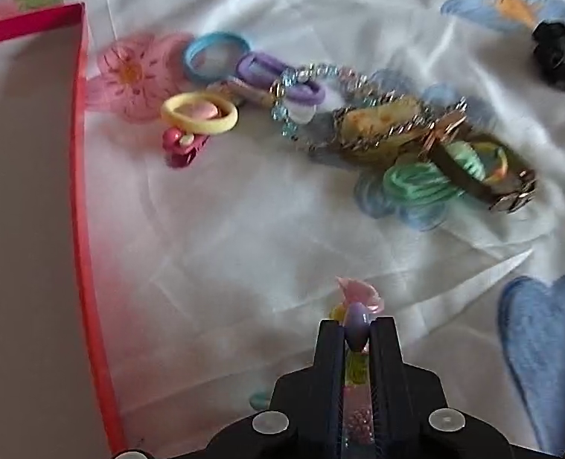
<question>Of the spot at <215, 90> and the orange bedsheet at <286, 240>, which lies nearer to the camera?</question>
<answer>not visible</answer>
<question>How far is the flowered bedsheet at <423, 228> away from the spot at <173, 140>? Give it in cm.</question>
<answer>12.8</answer>
